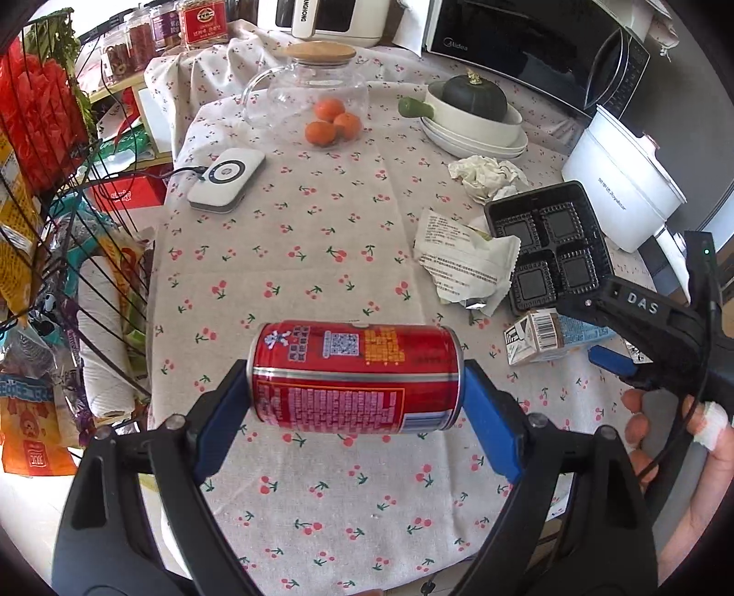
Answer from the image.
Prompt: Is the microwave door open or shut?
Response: Shut

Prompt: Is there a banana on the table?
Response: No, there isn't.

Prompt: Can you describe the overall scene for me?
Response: A gripper is holding a drink container above a table covered with a cherry-print cloth. Around the table are a glass pot, stacked bowls, a dark tray, crumpled wrappers and some kitchen appliances. A wire rack filled with packaged goods stands on the left, and a hand is visible on the right.

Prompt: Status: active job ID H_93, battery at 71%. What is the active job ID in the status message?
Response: The active job ID is H_93.

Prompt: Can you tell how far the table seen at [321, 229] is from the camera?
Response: 25.7 centimeters

